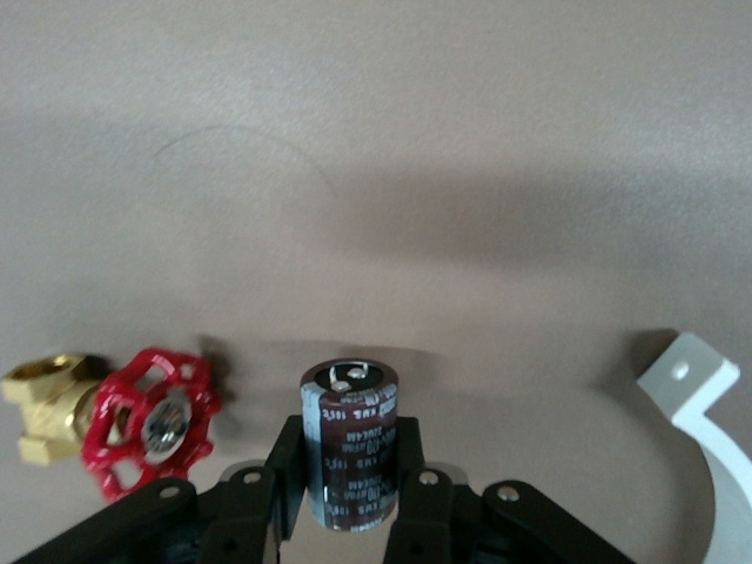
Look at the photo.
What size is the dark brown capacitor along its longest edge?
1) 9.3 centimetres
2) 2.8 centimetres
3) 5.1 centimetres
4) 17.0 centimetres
3) 5.1 centimetres
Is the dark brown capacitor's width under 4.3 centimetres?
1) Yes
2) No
1) Yes
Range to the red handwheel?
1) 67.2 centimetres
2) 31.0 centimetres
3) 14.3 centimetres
3) 14.3 centimetres
